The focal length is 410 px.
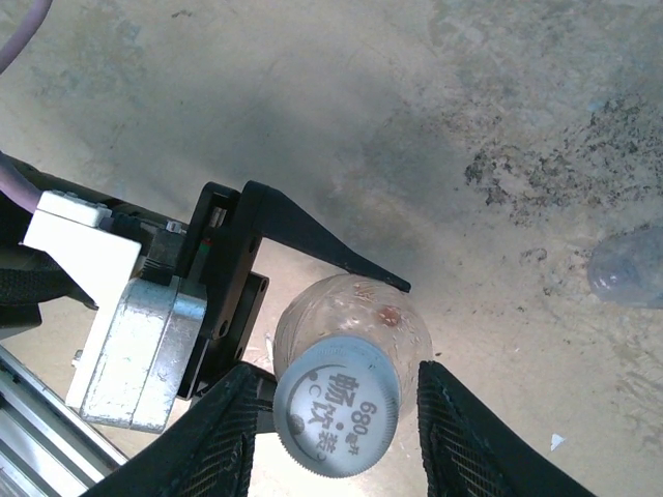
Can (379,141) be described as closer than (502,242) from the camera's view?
No

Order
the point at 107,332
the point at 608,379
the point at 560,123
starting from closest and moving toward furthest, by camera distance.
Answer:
1. the point at 107,332
2. the point at 608,379
3. the point at 560,123

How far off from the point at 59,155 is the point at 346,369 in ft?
1.422

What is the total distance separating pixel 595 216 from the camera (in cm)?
34.1

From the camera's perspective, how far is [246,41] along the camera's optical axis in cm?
39.7

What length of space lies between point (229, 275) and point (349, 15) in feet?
1.082

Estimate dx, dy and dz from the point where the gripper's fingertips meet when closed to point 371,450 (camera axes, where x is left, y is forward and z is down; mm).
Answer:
(-8, 0, 16)

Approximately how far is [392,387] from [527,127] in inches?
13.13

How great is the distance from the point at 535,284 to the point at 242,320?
0.252 m

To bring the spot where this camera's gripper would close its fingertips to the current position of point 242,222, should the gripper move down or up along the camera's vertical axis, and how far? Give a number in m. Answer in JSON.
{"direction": "up", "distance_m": 0.042}

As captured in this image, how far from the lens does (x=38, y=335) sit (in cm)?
38.6

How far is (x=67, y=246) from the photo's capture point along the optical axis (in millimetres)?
116

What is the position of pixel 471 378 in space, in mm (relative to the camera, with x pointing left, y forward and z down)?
(-117, 337, 110)

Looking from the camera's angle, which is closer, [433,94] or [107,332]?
[107,332]

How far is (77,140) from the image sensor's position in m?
0.406

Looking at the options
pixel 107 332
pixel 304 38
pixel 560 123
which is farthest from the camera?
pixel 304 38

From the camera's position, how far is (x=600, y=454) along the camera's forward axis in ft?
1.048

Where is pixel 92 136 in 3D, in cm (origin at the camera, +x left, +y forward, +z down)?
(24.0, 40.5, -11.1)

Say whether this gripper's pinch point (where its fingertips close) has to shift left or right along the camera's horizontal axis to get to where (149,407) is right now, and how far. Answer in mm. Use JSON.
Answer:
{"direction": "left", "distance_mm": 52}

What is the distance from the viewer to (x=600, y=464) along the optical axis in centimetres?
31.8

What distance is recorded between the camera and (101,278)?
0.382 feet

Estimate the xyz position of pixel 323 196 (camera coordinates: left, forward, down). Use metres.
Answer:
(0.007, 0.370, -0.045)

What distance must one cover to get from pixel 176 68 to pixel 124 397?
1.238ft

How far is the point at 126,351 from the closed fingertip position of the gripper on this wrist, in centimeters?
6.0

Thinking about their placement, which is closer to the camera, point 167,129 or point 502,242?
point 502,242

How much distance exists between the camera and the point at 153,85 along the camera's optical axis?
40.3cm

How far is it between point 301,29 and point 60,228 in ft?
1.143
